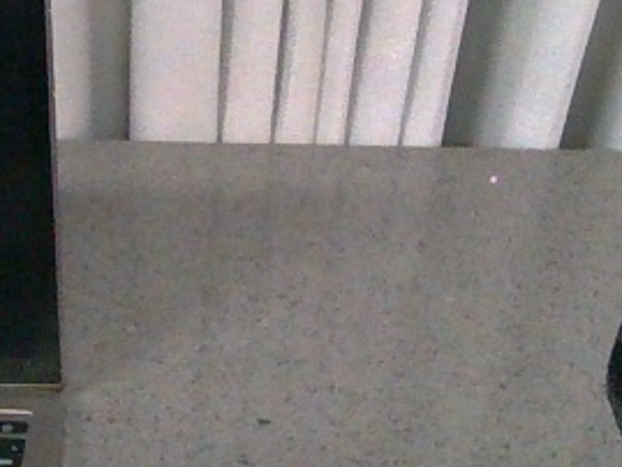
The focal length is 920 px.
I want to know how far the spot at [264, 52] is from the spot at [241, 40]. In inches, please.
Approximately 0.7 inches.
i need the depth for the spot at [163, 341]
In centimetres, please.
It's 47.2 centimetres away.
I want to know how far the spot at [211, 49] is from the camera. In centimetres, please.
Roughly 58.3 centimetres from the viewpoint.
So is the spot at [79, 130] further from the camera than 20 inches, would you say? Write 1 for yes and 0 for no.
1
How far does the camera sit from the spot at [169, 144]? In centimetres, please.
About 62.3 centimetres from the camera.
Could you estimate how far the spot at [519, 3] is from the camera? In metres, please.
The camera is 0.623 metres from the spot at [519, 3].
